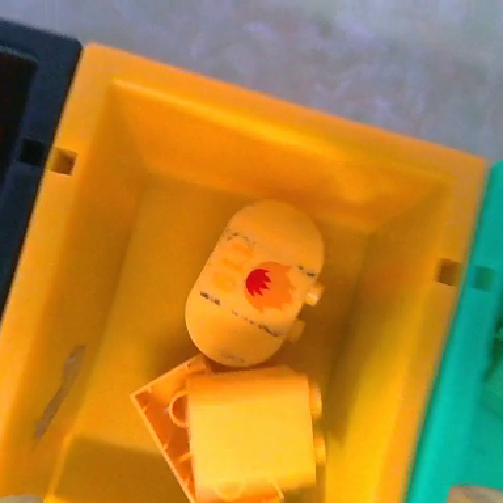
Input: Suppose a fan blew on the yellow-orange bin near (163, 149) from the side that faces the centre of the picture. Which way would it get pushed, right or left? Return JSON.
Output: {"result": "left"}
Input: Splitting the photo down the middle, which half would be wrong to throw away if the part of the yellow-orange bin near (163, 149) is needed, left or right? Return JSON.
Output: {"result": "left"}
